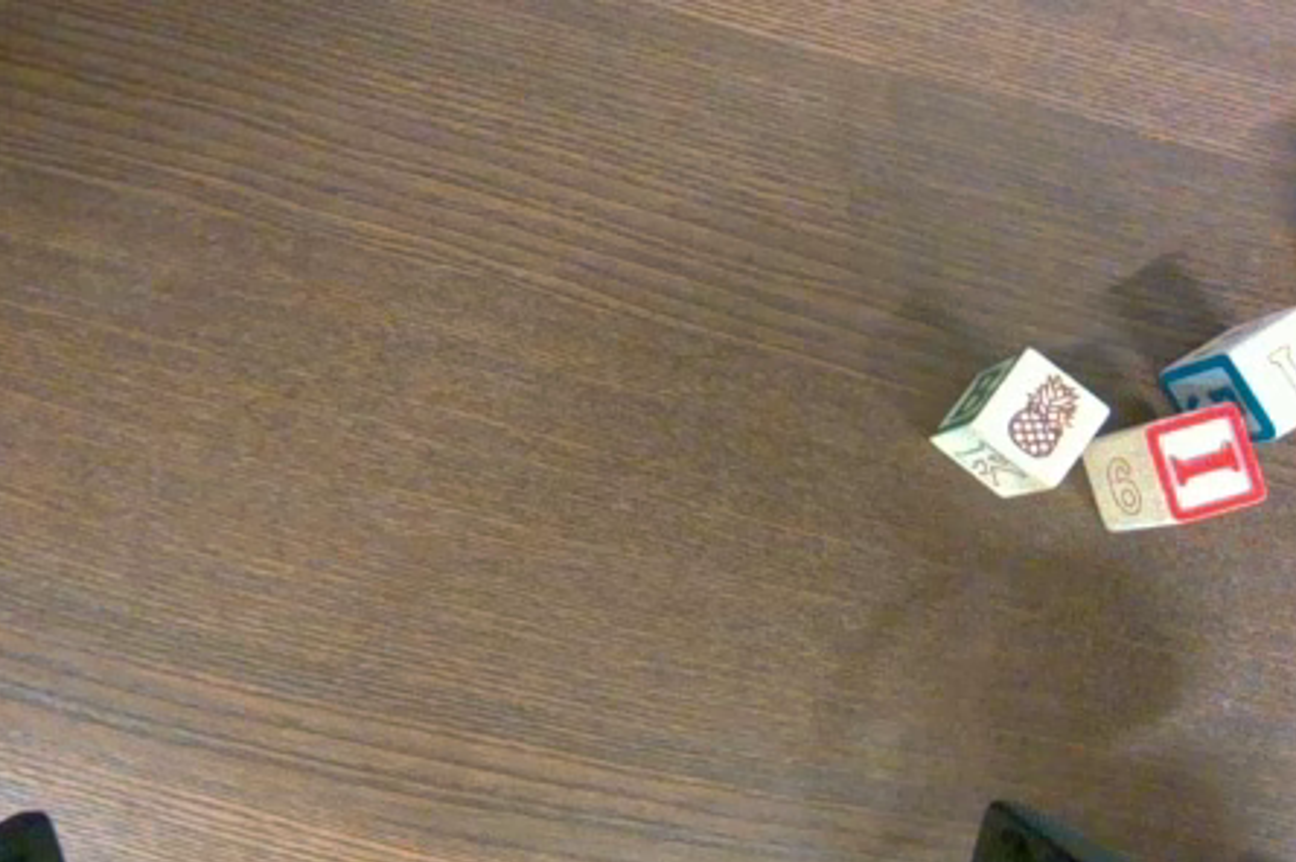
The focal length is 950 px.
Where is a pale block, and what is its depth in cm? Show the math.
Location: (1271, 368)
Edge pixels: (1230, 329), (1290, 429)
Size in the image = √((1290 - 1230)² + (429 - 329)²) = 117 px
Actual size ≈ 3.4 cm
Distance from the camera = focal length · actual size / size in the image = 950 · 3.4 / 117 = 27.6 cm
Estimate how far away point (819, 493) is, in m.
0.300
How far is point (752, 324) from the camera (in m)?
0.304
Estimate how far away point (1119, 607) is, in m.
0.300
